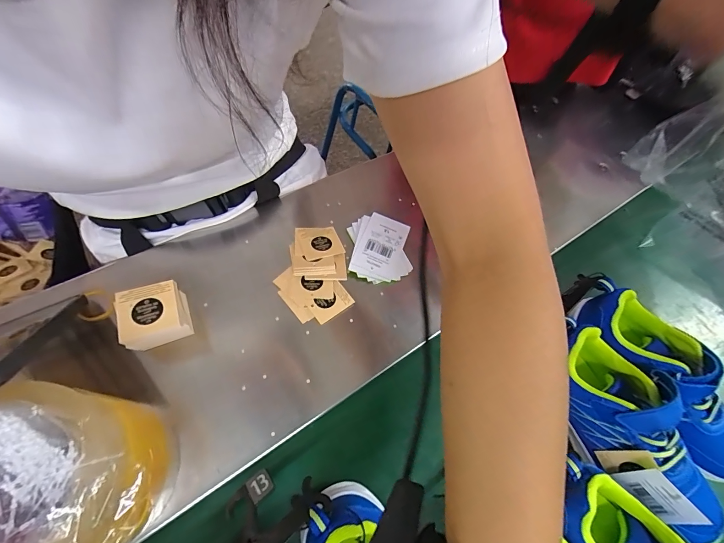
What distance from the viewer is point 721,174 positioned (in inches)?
15.39

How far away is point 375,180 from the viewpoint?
30.05 inches

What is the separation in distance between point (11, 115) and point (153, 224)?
201mm

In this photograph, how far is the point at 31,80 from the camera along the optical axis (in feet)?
0.49

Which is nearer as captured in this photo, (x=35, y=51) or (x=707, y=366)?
(x=35, y=51)

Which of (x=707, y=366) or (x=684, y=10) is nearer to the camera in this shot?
(x=684, y=10)

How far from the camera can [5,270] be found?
47.0cm

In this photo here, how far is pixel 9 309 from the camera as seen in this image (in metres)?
0.31

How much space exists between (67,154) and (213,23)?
0.11m

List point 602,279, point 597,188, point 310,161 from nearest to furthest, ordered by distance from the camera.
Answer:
point 602,279 → point 310,161 → point 597,188

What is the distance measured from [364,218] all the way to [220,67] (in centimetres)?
25.2

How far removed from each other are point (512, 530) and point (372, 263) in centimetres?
26.2

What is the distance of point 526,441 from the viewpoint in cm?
14.7

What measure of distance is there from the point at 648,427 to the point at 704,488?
0.08 meters

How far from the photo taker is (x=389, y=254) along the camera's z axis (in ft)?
1.22

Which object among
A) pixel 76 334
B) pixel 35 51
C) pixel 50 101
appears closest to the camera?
pixel 35 51

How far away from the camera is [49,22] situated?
124mm

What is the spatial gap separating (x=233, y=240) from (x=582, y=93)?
2.075 feet

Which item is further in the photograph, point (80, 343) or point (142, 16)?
point (80, 343)

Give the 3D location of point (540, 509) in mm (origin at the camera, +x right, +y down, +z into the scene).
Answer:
(75, 100, 138)

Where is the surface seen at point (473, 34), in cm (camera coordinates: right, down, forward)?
(4.9, -10.4, 14.4)

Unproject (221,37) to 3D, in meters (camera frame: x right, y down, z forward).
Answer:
(-0.063, -0.105, 0.146)

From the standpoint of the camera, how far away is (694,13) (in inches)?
8.41
